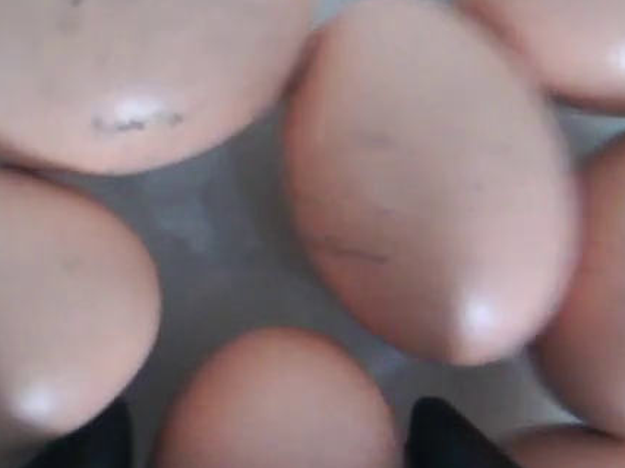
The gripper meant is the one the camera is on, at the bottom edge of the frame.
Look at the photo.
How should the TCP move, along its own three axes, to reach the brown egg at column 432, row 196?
2.1 cm to the right, then 4.7 cm up, then 1.3 cm back.
